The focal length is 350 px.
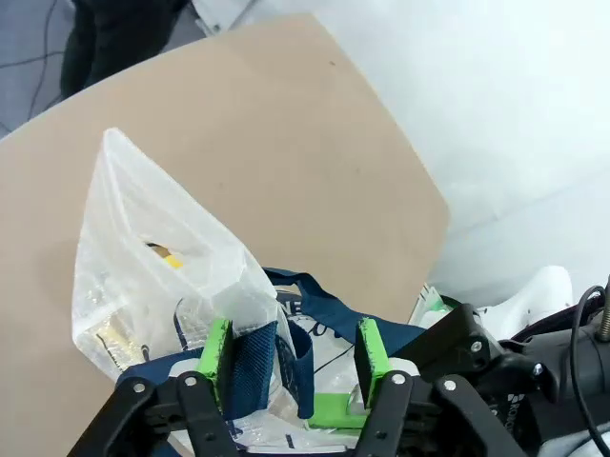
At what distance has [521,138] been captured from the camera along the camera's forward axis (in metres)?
0.88

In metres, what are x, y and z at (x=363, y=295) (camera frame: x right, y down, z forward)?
(0.106, 0.097, 0.545)

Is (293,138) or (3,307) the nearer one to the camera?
(3,307)

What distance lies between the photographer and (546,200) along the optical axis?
950 mm

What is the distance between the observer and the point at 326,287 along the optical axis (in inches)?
19.80

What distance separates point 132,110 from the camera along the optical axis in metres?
0.38

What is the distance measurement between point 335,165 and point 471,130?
0.65 metres

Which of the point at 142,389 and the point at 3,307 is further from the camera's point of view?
the point at 3,307

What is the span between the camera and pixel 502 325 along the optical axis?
2.348 ft

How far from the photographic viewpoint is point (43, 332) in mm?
269

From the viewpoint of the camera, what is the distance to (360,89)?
693mm

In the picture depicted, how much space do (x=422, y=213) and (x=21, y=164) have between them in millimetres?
711

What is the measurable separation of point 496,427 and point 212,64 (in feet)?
1.77

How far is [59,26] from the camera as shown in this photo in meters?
1.11

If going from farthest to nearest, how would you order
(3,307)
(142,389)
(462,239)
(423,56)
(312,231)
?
(462,239) → (423,56) → (312,231) → (3,307) → (142,389)

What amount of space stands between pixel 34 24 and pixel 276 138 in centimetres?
152.9

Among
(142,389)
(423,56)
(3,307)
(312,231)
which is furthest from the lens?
(423,56)

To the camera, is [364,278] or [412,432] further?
[364,278]

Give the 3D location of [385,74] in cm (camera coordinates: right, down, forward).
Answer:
(28.6, -52.5, 102.0)

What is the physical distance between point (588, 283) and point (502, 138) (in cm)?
72.3

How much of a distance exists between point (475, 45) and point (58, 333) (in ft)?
3.60

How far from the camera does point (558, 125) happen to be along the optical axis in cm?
77.4

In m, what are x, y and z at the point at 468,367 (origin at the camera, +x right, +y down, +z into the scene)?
(0.079, 0.061, 0.139)
